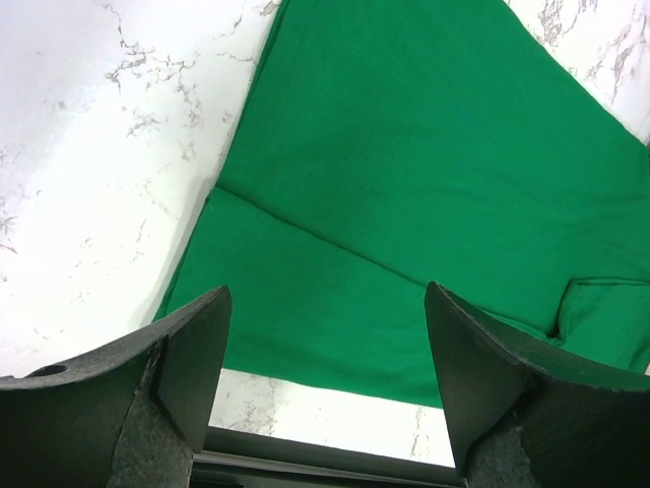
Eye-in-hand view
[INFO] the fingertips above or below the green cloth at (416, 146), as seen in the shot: below
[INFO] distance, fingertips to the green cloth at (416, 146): 7.5 inches
